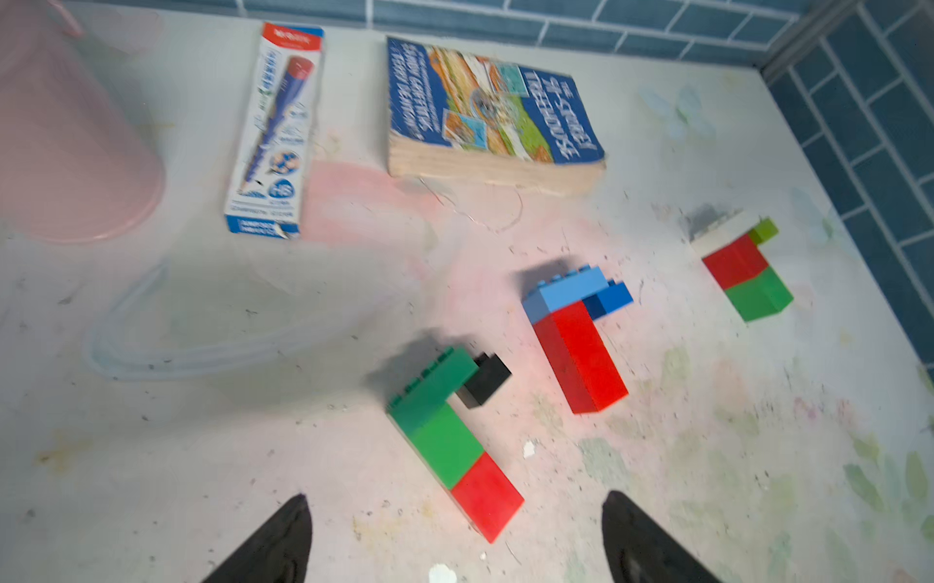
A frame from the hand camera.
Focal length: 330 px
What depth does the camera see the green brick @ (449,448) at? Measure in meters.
0.207 metres
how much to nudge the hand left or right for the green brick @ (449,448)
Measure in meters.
left: 0.005 metres
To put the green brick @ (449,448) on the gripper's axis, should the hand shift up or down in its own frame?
down
